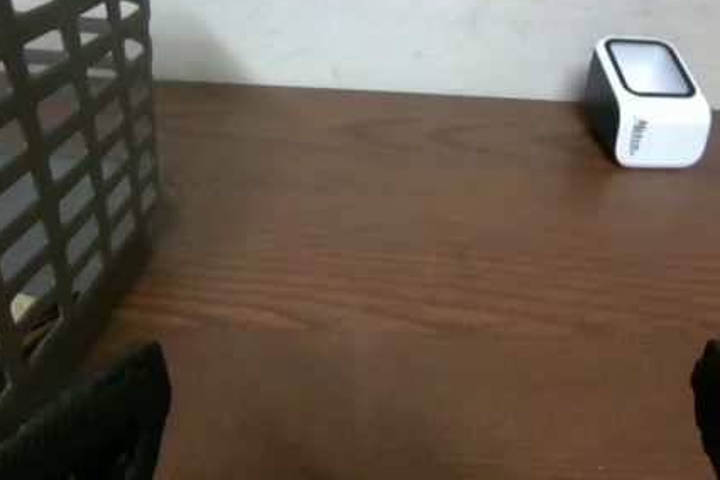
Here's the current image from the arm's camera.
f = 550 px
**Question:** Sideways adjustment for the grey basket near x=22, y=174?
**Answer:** 14.9 centimetres left

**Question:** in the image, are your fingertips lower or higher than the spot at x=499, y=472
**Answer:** higher

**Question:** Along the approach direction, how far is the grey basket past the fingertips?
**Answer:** 11.0 centimetres

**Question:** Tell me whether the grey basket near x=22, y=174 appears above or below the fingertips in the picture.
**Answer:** above

